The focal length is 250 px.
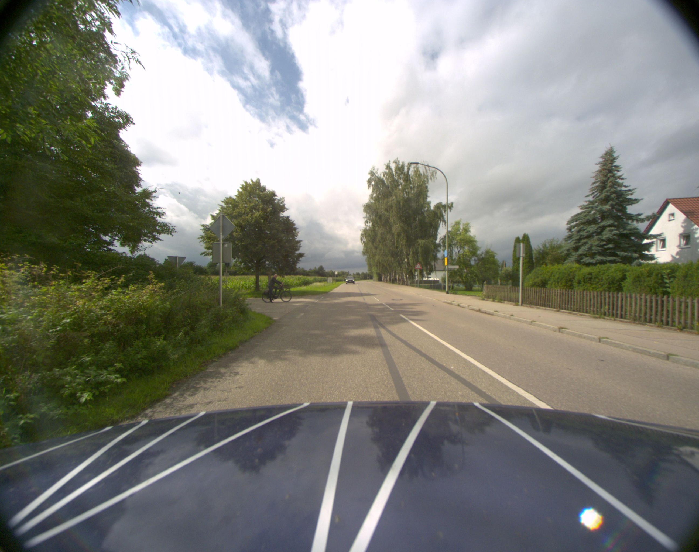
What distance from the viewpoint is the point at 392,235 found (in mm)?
34356

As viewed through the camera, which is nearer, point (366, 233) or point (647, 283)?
point (647, 283)

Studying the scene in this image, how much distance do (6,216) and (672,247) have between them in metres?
40.4

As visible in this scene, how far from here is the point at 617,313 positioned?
742 cm

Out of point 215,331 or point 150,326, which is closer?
point 150,326

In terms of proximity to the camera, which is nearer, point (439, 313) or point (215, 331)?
point (215, 331)

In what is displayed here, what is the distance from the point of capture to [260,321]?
365 inches

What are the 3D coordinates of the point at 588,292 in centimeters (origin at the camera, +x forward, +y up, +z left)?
(942, -53, -914)

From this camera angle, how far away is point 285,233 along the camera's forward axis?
22595 mm

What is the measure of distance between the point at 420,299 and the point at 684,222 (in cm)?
2409

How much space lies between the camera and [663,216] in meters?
22.5

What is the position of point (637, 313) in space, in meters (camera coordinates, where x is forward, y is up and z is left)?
(6.91, -0.98, -8.07)

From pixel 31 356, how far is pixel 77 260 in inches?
221

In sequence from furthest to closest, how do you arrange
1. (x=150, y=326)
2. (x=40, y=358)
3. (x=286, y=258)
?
(x=286, y=258) > (x=150, y=326) > (x=40, y=358)

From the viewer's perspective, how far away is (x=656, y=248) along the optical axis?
76.5 ft

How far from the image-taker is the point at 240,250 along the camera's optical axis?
1958cm

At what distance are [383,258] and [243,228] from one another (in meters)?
24.5

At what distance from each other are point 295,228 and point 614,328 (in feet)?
69.8

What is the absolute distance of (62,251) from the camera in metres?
6.08

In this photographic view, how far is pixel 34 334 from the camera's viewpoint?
2.91 metres

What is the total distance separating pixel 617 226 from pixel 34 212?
33.1 meters

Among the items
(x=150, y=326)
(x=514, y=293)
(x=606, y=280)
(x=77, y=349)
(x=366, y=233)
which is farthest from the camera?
(x=366, y=233)

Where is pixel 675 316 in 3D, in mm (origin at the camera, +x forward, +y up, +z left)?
(6099, -926, -8073)
